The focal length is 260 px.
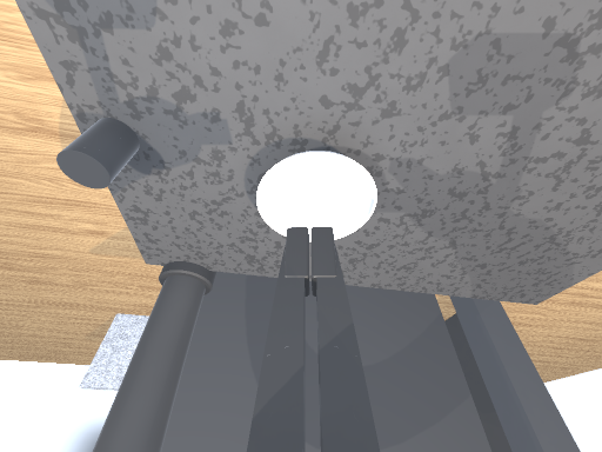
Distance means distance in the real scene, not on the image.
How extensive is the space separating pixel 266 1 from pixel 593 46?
252mm

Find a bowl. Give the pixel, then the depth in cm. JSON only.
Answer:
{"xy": [316, 193], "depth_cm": 30.8}

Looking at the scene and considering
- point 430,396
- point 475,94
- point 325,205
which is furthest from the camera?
point 430,396

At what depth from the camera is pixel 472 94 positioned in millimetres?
226

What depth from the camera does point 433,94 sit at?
0.227m

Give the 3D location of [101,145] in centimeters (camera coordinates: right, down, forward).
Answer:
(-17.4, -7.0, 22.4)

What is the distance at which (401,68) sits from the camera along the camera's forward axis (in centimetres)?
21.2

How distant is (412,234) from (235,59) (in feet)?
0.992

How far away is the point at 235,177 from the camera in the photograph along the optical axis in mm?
297

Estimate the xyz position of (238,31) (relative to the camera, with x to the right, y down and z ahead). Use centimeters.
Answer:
(-4.8, -14.9, 19.6)

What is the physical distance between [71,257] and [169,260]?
6.147 ft

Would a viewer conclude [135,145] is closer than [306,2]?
No

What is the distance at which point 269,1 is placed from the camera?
183 mm

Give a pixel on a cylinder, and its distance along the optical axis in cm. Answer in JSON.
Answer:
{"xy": [99, 153], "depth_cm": 21.9}

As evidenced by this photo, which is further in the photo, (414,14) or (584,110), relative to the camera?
(584,110)

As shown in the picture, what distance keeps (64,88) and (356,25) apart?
0.846ft

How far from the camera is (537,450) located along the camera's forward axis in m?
1.186

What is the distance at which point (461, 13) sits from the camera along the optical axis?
185 millimetres

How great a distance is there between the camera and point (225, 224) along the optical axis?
357 mm
